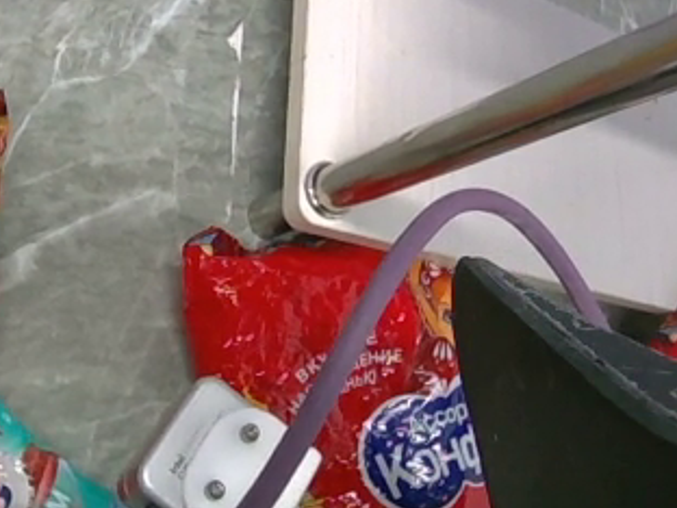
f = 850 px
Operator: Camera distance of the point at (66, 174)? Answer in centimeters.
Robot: Approximately 42.3 cm.
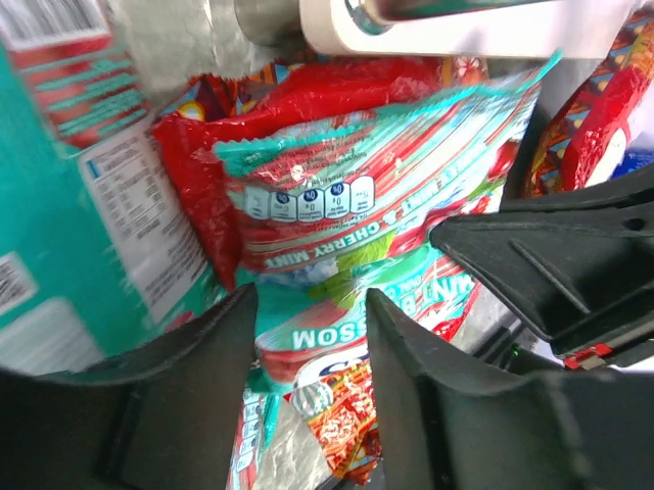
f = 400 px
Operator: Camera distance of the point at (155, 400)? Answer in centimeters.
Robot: Approximately 6.3 cm.
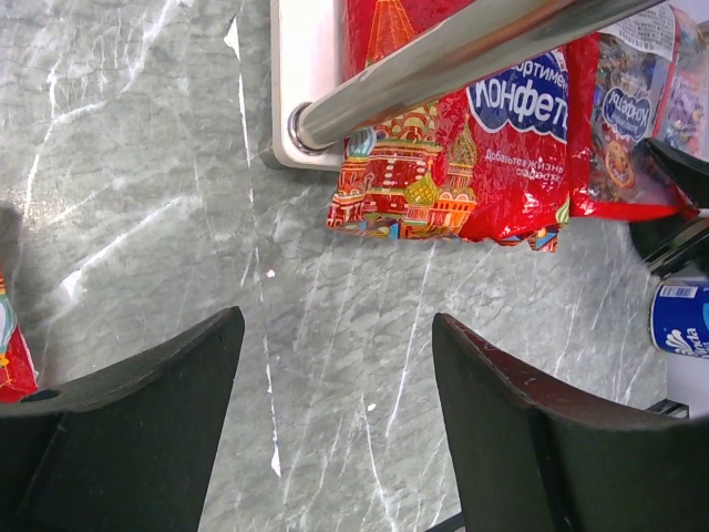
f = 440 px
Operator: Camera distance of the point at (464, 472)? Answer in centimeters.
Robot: Approximately 10.8 cm.
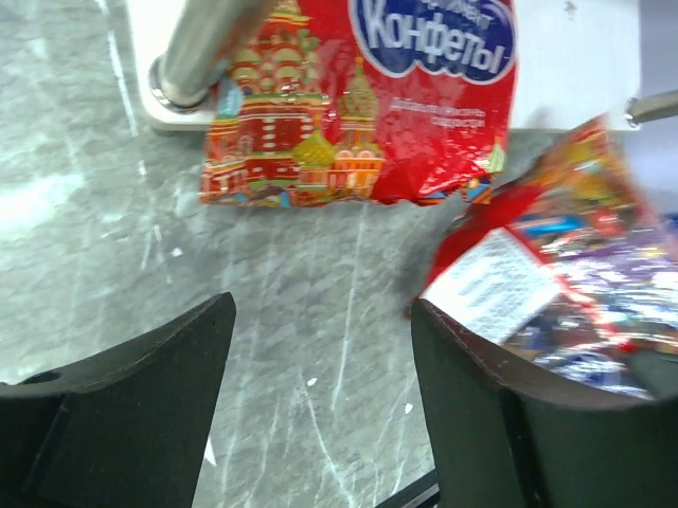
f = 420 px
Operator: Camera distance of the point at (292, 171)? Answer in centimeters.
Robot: Approximately 21.8 cm.
